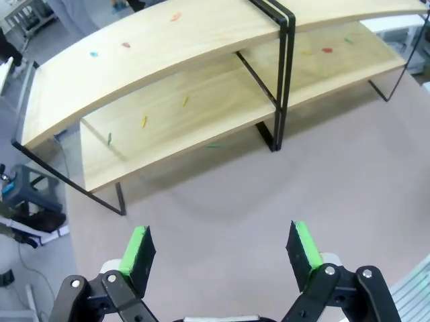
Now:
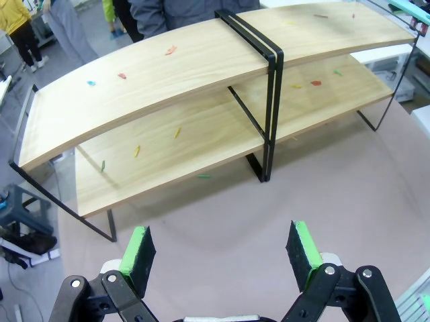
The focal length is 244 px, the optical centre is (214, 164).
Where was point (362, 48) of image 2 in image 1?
[375, 16]
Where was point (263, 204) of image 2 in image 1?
[273, 173]
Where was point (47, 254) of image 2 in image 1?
[56, 231]
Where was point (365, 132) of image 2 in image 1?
[377, 102]
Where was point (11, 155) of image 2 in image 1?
[13, 134]
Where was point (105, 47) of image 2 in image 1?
[107, 20]
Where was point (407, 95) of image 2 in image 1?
[417, 68]
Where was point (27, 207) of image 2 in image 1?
[35, 186]
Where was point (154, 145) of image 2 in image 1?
[161, 115]
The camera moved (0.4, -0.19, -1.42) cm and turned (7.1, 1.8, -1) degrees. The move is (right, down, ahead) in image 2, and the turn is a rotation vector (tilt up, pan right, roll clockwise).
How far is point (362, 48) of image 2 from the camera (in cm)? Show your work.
Match in image 1: (375, 16)
Lens distortion: too large to triangulate
Estimated depth ≈ 34.4 cm
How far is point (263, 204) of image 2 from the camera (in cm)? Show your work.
Match in image 1: (273, 173)
Lens distortion: small
Without the rotation = (273, 173) rotated by (-7.1, -1.8, 1) degrees = (265, 204)
Shift in x = 265 - 263 = 2 px, too small to triangulate
Estimated depth ≈ 57.0 cm
